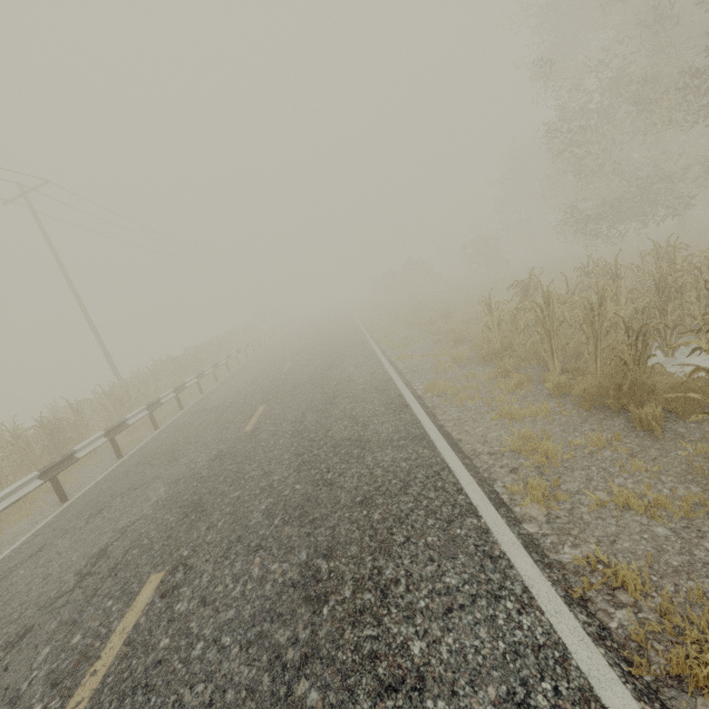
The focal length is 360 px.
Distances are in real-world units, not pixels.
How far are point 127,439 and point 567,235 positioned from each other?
87.0ft

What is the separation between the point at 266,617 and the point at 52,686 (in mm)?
1826

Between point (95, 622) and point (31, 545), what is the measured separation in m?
3.51

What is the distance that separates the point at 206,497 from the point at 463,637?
4.20 m

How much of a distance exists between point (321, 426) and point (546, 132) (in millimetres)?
13768

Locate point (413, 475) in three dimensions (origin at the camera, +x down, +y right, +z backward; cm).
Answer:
(155, 75, -456)

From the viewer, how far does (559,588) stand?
269 cm

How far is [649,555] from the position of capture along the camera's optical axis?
2766 mm

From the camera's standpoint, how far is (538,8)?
20.1 metres

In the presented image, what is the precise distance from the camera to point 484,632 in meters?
2.47

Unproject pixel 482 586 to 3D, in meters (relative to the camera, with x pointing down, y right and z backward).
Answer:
(1.83, 1.01, -2.81)

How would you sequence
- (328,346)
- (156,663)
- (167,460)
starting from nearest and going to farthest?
(156,663) → (167,460) → (328,346)

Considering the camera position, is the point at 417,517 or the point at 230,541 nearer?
the point at 417,517

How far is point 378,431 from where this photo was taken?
610 cm

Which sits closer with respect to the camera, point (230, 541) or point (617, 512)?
point (617, 512)

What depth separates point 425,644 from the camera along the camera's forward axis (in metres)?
2.48

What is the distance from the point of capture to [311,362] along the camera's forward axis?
13.9 m

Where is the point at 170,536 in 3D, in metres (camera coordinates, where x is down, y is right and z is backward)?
(2.37, -2.40, -4.65)

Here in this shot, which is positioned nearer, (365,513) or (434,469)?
(365,513)

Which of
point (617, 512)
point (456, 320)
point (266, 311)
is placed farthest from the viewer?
point (266, 311)

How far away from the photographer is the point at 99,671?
2954 millimetres

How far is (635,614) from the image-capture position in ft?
8.13

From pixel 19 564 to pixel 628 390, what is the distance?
891 centimetres
